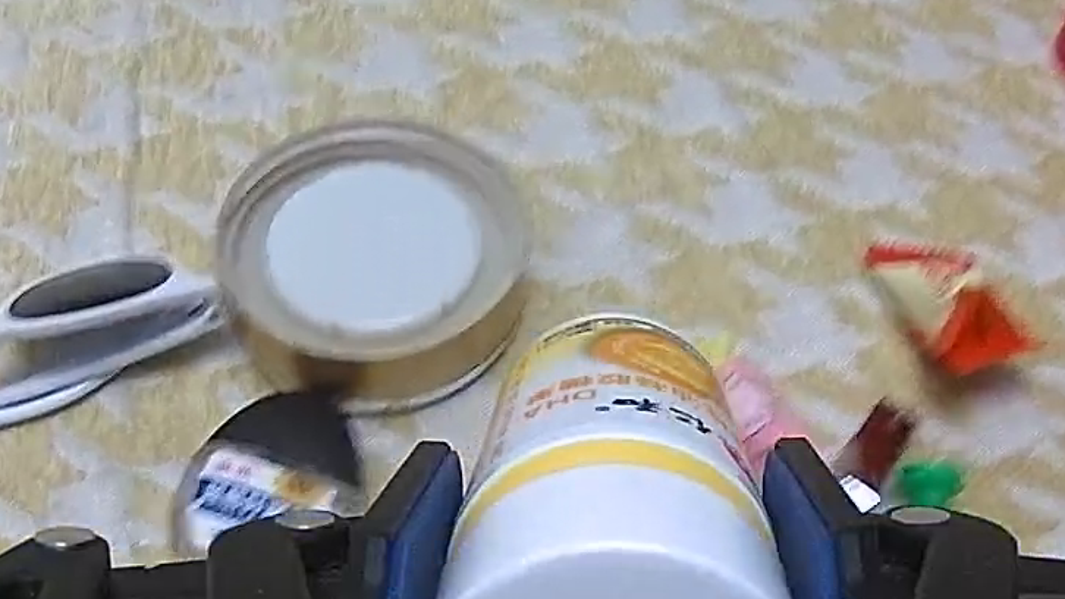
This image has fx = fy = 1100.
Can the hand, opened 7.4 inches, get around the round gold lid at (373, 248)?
yes
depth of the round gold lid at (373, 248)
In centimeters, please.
About 26.5 centimeters.
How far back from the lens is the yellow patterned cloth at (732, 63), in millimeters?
I'd estimate 360 millimeters.
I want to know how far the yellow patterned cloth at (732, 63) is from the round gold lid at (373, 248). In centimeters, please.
Roughly 14.8 centimeters in a straight line.
